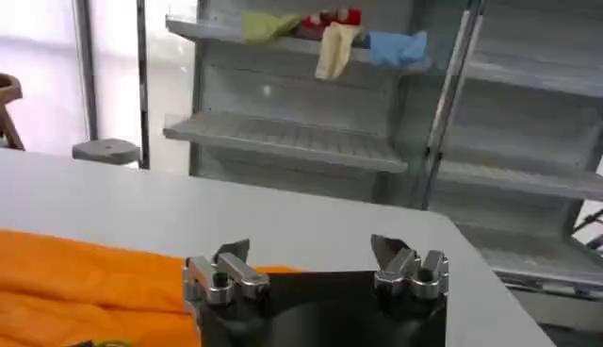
> Depth estimate for the point at <138, 128>, please. (in feet)
That's 5.8ft.
> How far away from the viewer does the point at <203, 15> sit? (in feet)
Approximately 4.4ft.
> So how far away from us is the point at <494, 29> in this picture? (in feet)
I'd say 4.2ft.
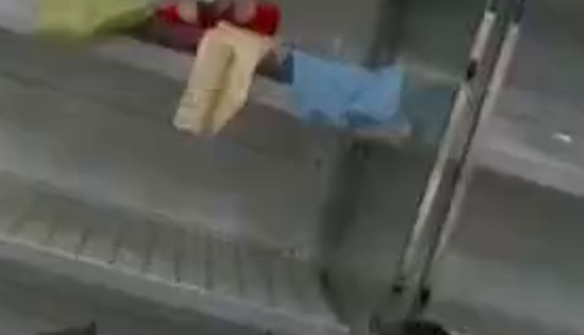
> Depth estimate for the point at <157, 310>, please. (in feet)
That's 4.9ft.
> How far away from the viewer does the point at <26, 181> sit? (in feet)
Approximately 4.7ft.
> So how far away from us is the point at <337, 208> in this picture? (in feet)
I'd say 5.0ft.
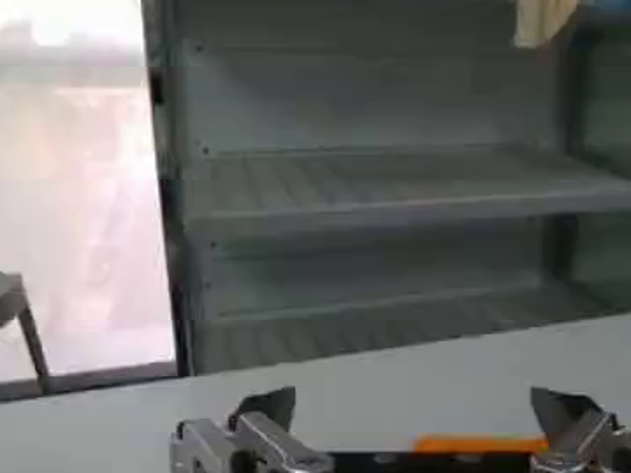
> Depth estimate for the point at <32, 349>, please. (in feet)
That's 4.5ft.
> How far away from the viewer does the point at <120, 352> sit? (in feet)
Approximately 5.0ft.
> So how far away from us is the point at <547, 101> in this picture? (in feet)
I'd say 4.4ft.
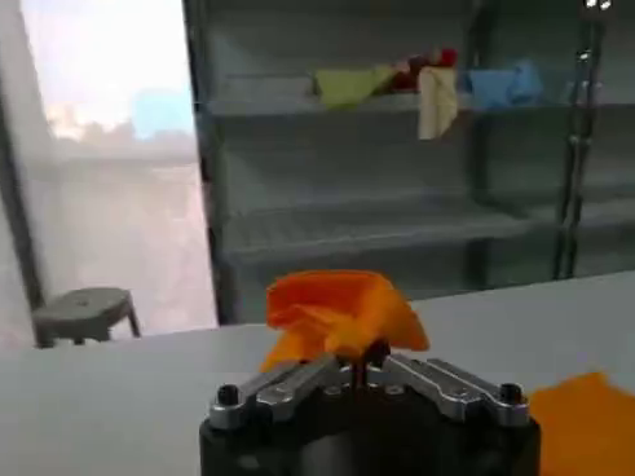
> Depth estimate for the point at <175, 233>, please. (in feet)
That's 5.2ft.
> How far away from the viewer does the point at <92, 140> sit? (in feet)
Approximately 4.9ft.
> So how far away from us is the point at <436, 145> in this picture? (in feet)
I'd say 4.9ft.
